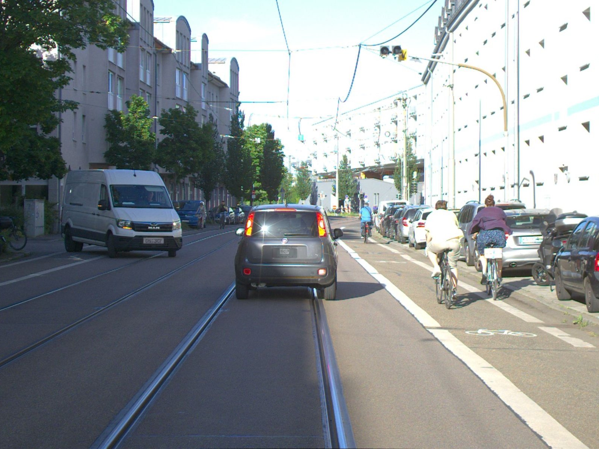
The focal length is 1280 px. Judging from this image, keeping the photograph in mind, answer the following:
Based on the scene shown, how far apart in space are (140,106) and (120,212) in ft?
113

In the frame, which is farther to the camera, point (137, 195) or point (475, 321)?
point (137, 195)

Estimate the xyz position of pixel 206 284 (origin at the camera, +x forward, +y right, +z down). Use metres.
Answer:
(23.72, -1.72, 1.11)

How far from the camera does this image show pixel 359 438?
27.9ft

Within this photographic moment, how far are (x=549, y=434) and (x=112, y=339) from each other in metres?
6.56

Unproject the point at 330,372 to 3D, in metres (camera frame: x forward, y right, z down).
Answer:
(11.69, 0.28, 1.34)

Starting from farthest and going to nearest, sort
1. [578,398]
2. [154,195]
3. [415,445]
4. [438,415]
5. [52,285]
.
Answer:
[154,195] > [52,285] > [578,398] > [438,415] > [415,445]

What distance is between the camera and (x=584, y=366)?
12861 mm

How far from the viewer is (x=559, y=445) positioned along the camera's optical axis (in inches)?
330

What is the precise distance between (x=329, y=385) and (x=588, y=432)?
2.70 meters

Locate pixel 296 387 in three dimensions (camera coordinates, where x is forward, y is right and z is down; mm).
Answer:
(10717, -24, 1348)

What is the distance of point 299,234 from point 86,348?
671cm

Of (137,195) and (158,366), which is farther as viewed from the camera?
(137,195)

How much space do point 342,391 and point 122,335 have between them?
481 centimetres

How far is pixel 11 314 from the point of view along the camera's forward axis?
17444 mm

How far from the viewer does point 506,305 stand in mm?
20906

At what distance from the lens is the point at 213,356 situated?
12.8 metres

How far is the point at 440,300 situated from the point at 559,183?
1981 cm

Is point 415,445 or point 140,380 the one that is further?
point 140,380

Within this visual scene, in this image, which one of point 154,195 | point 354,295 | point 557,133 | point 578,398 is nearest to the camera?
point 578,398

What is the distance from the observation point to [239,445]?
8.16m

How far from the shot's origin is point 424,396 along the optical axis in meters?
10.3

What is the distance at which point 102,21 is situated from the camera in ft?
122
